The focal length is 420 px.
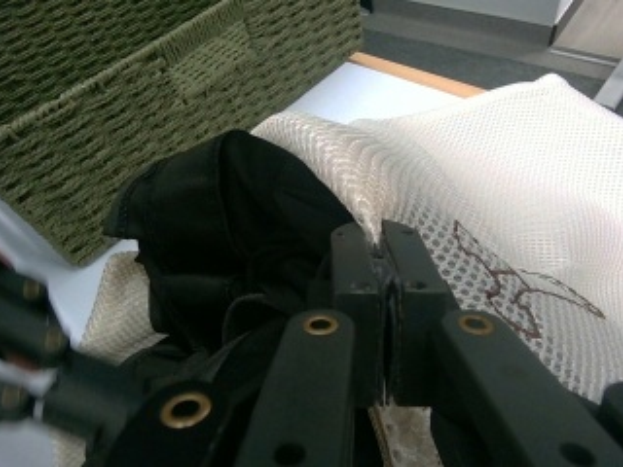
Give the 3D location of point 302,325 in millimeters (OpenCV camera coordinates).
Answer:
(-1, 16, 71)

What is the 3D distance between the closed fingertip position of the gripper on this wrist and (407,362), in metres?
0.035

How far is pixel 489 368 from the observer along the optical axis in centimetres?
6.0

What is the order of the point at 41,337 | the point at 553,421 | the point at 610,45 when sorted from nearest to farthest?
the point at 553,421 < the point at 41,337 < the point at 610,45

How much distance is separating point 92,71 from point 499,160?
0.488m

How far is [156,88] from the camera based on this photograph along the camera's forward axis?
323mm

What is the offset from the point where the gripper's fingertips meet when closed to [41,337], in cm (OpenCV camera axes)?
(-10.8, 2.7, 3.8)

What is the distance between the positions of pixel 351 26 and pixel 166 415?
1.489 feet

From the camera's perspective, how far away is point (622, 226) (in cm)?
21.5

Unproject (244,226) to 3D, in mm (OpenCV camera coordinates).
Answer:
(-25, -3, 163)

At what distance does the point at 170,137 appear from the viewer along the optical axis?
349 millimetres

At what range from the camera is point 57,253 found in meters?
0.366

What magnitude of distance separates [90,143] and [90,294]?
0.115 m

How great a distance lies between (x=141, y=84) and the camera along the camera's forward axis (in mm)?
313

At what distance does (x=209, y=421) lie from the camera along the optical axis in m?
0.055

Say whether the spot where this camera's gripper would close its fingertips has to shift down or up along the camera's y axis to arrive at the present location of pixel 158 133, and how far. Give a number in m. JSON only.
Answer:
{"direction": "up", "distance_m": 0.088}

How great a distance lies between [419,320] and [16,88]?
0.552 meters

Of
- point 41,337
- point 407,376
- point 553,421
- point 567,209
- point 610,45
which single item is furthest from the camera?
point 610,45

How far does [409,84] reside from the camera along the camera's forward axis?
0.423 metres

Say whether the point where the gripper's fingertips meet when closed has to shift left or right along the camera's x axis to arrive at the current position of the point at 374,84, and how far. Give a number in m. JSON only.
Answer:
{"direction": "right", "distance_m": 0.050}

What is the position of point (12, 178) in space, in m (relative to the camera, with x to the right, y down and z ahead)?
(-0.194, -0.036, 0.284)

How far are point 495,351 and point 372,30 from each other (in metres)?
1.841

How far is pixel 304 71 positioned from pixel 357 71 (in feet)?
0.212

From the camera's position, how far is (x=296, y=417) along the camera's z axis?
5.3cm

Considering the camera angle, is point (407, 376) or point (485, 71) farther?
point (485, 71)

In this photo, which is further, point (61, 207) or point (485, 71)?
point (485, 71)

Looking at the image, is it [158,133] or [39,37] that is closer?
[158,133]
